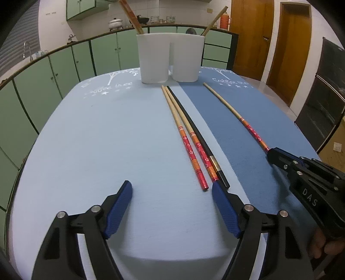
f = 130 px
- 0.1 m — is the spot at 99,123 closer than that to the camera?
= no
- The spot at 253,91 farther than the spot at 205,231 by, in m? Leave out the unit.
= 0.203
- I want the one farther from the camera, the white utensil holder at 170,57 or the spot at 163,249.
= white utensil holder at 170,57
- Distance between the spot at 231,62 and the white utensil holder at 170,57 please
[m] Leave out the unit.
= 1.794
- What's the camera depth reading for the spot at 180,249, in m? Leave out the unit.
= 0.084
- From this vantage point, how far off is the spot at 231,62, in m? Leave out the unit.
= 1.478
